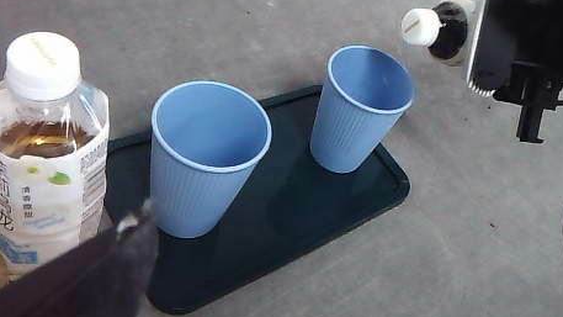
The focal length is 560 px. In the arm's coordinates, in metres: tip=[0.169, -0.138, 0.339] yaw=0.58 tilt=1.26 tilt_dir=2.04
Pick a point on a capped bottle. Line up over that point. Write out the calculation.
Capped bottle: at (425, 26)
Where the gripper would land: below the picture
Offset right in the picture ≈ 0.089 m
Offset up in the picture ≈ 0.292 m
Picture right, in the arm's axes = (cos(yaw), sin(yaw)) = (cos(0.58), sin(0.58)) = (0.836, 0.548)
Picture up, in the arm's axes = (-sin(yaw), cos(yaw)) = (-0.548, 0.836)
Move = offset right × picture right + offset up × picture up = 0.089 × (0.836, 0.548) + 0.292 × (-0.548, 0.836) = (-0.086, 0.293) m
New position = tip + move = (0.169, -0.138) + (-0.086, 0.293) = (0.083, 0.155) m
Distance to move = √((-0.086)² + 0.293²) = 0.305 m
Lined up to begin with (within 0.02 m)? 0.305 ≥ 0.02, so no
